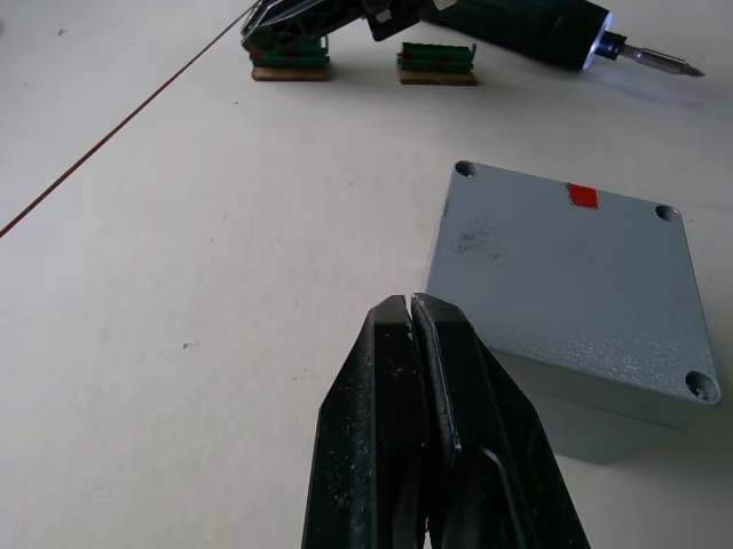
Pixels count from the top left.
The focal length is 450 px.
1. Work out how far point (621, 329) is from the camera's viewpoint.
115 millimetres
2. what's the real distance point (223, 303) to the electric screwdriver seen at (529, 23)
265 millimetres
3. Please verify whether the lens is less than 200 millimetres from the electric screwdriver seen at (529, 23). Reply YES or NO.
NO
4. Between point (173, 95) and point (223, 303), which is nearer the lens?
point (223, 303)
